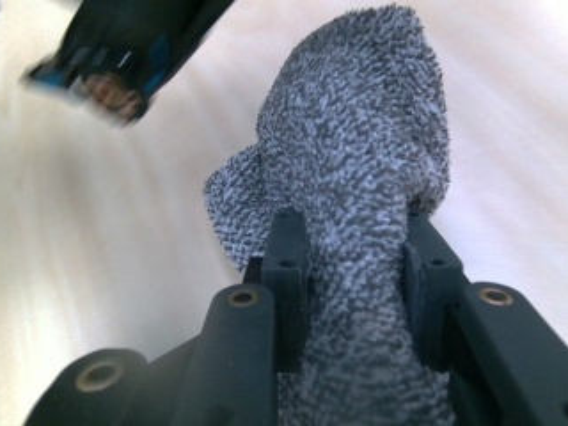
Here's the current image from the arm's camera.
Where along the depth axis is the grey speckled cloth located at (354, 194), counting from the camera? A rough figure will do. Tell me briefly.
87 millimeters.

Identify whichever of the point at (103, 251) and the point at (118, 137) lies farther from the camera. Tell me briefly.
The point at (118, 137), I'd say.

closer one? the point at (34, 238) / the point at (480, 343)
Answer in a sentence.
The point at (480, 343) sits closer.

